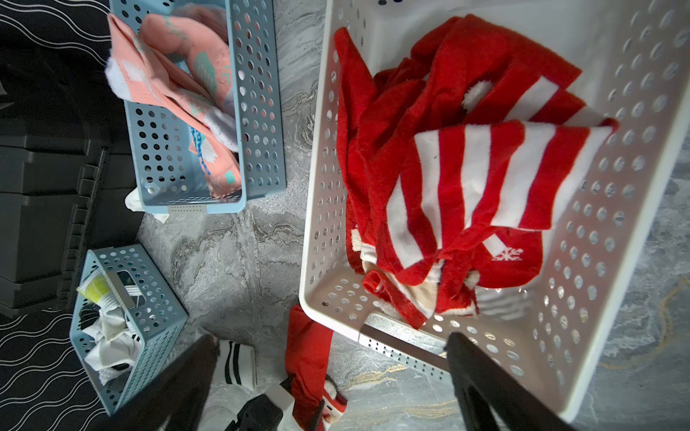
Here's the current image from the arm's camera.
- fingertip approach offset of the white basket near x=557, y=342: 57 mm
- L/R of the back blue basket near x=171, y=181 w.r.t. gripper: left
- forward gap from the fingertips along the approach axis to the back blue basket near x=171, y=181: 291 mm
- the white basket near x=557, y=342 horizontal side vs hand: right
